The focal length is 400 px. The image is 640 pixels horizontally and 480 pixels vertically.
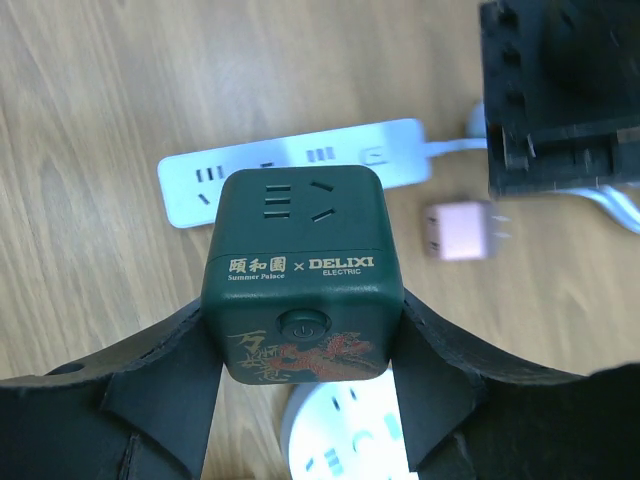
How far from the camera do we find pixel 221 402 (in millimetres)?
268

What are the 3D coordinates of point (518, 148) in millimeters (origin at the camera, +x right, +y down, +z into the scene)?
(87, -42, 174)

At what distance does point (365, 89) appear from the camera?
0.288 meters

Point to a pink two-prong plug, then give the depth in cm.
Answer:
[455,230], 27.5 cm

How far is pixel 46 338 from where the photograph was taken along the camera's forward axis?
0.805ft

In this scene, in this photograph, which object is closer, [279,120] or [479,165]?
[279,120]

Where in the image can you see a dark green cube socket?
[298, 250]

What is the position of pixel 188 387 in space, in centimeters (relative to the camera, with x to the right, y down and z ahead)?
(-3.5, 3.8, 10.3)

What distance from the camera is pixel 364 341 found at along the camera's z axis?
12.4 cm

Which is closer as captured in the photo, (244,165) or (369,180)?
(369,180)

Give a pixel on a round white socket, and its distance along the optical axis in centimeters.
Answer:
[350, 440], 25.5 centimeters

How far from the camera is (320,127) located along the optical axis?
28.2 centimetres

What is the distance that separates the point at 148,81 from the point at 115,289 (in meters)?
0.138

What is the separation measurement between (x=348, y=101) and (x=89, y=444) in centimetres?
26.8

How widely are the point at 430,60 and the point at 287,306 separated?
262mm

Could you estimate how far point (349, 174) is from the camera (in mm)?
142

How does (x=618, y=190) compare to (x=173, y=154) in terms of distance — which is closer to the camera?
(x=173, y=154)

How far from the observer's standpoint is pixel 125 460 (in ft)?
0.234

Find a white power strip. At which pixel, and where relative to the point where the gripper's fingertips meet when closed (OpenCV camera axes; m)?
(287,151), offset (-0.017, -0.077, 0.101)

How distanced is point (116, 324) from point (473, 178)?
0.909 feet

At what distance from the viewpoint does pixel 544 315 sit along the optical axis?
32.2 centimetres
